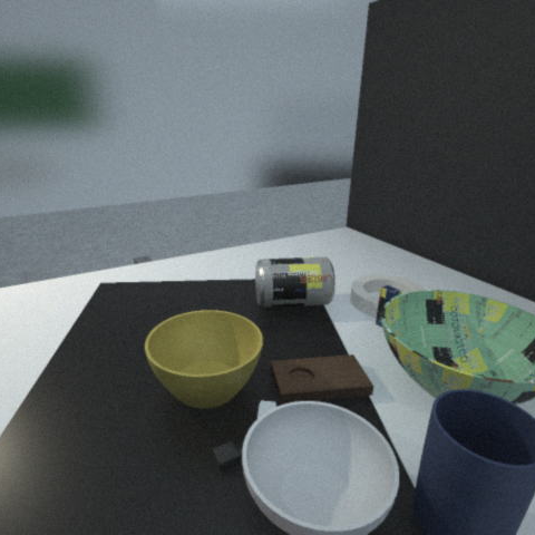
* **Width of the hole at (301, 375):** 2.9 centimeters
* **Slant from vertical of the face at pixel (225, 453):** 89 degrees
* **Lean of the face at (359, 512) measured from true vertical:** 54 degrees
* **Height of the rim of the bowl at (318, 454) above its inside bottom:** 4.0 centimeters
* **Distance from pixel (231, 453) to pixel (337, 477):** 9.2 centimeters
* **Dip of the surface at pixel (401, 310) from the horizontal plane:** 69 degrees
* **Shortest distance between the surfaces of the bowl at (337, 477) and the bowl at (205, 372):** 4.7 centimeters
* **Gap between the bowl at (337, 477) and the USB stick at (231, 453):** 1.7 centimeters
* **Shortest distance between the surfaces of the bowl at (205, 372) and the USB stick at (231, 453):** 4.5 centimeters
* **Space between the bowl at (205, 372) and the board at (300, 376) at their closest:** 2.9 centimeters
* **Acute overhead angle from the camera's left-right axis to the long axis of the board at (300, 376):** 10 degrees
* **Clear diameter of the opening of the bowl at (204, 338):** 11.7 centimeters
